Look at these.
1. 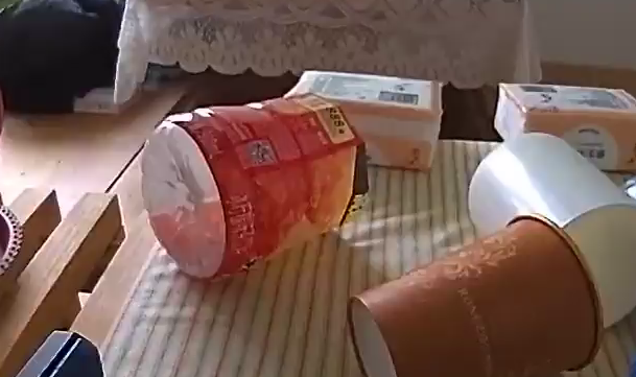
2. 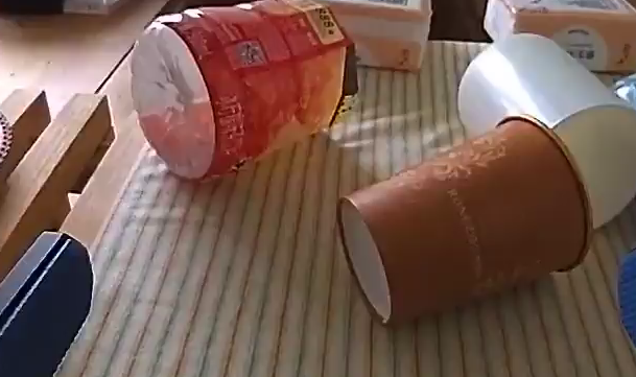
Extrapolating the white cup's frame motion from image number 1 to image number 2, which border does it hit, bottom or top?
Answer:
top
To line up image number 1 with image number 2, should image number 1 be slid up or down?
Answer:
up
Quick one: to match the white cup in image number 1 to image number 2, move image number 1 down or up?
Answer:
up
